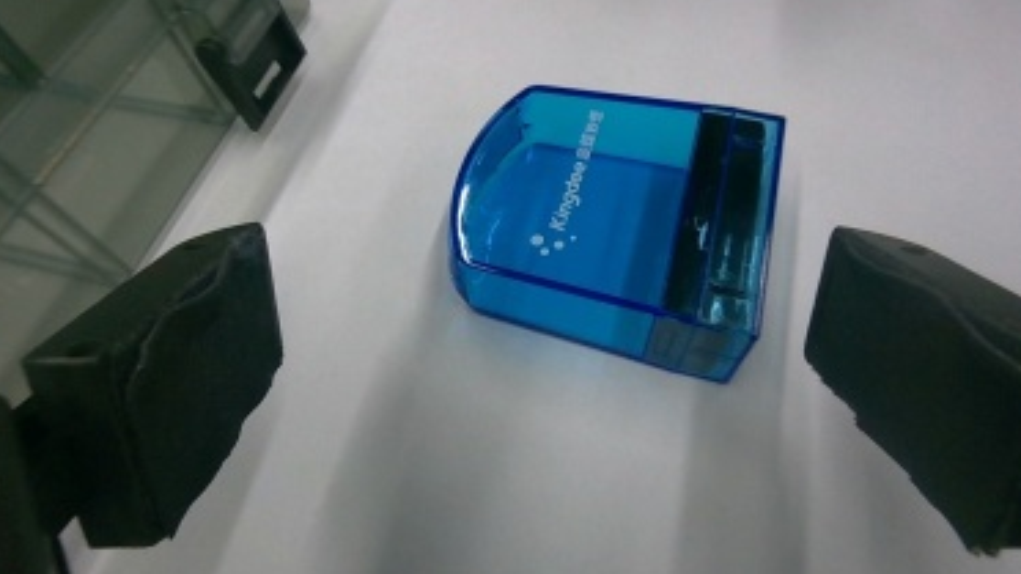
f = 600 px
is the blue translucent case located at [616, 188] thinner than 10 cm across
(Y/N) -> Y
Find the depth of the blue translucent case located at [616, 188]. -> Estimated at 11.7 cm.
